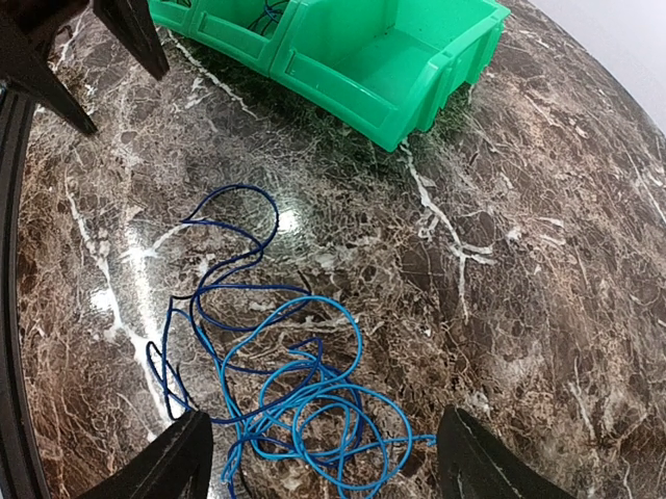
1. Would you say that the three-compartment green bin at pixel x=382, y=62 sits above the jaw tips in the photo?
yes
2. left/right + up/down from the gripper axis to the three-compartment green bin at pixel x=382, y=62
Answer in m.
right 0.054 meters, up 0.117 meters
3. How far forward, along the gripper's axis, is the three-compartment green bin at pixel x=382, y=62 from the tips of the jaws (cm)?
about 28.6 centimeters
